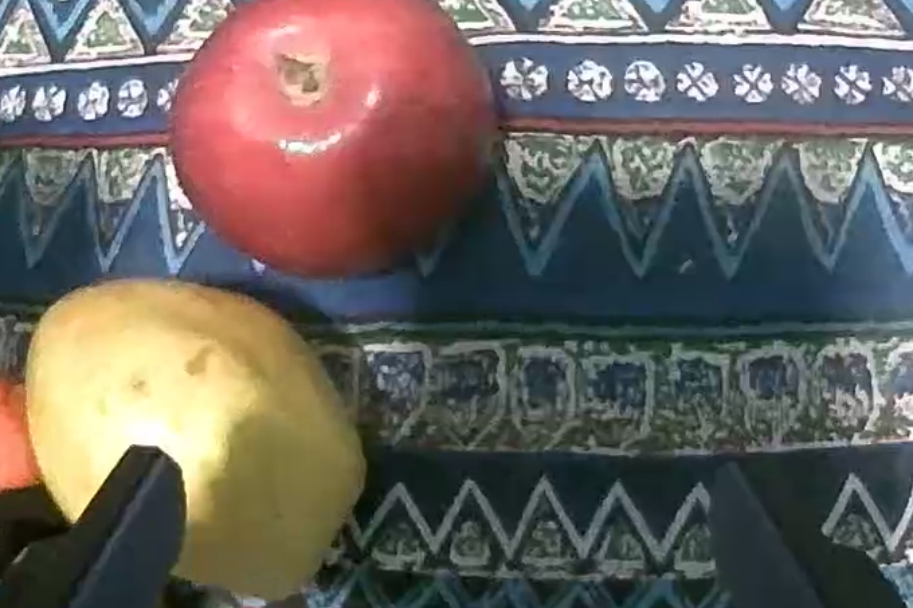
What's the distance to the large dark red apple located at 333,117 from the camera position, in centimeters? Around 15.6 centimeters.
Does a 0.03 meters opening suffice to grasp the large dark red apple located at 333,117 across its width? No.
